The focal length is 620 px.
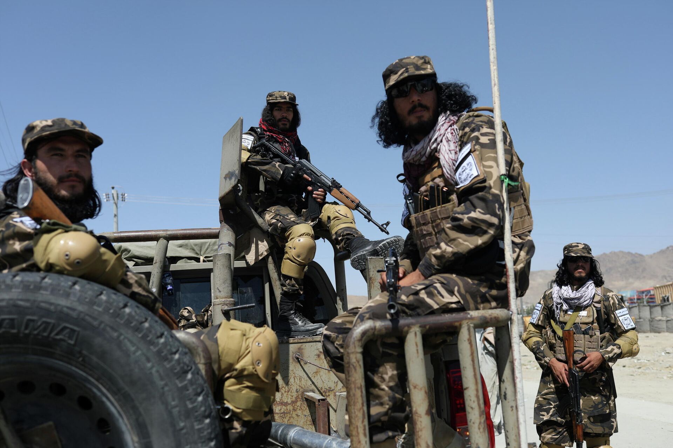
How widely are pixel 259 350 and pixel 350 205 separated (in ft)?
10.7

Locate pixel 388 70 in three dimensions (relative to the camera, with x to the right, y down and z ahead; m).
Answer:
(0.23, -0.68, 2.76)

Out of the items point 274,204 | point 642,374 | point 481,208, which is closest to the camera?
point 481,208

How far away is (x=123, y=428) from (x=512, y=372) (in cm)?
129

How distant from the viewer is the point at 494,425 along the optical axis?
217 inches

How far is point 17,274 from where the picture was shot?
1700mm

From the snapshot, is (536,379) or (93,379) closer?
(93,379)

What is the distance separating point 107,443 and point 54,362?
0.28 m

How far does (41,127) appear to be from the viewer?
2318 mm

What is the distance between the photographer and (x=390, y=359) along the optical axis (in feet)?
7.30

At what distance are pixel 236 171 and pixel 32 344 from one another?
8.82 ft

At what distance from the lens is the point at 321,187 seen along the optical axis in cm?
514

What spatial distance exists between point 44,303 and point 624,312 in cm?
512

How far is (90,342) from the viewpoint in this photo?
5.51 ft

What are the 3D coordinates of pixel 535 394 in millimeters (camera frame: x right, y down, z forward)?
(3506, 3003, 10922)

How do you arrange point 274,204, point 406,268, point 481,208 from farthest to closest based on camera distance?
1. point 274,204
2. point 406,268
3. point 481,208

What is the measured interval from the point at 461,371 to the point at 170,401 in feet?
3.16

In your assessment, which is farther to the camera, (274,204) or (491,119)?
(274,204)

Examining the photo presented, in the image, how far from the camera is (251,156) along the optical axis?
15.9 ft

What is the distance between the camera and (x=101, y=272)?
189 centimetres

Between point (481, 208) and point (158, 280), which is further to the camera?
point (158, 280)

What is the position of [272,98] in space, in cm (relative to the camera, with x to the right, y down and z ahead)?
(-53, -104, 514)

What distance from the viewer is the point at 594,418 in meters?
5.26
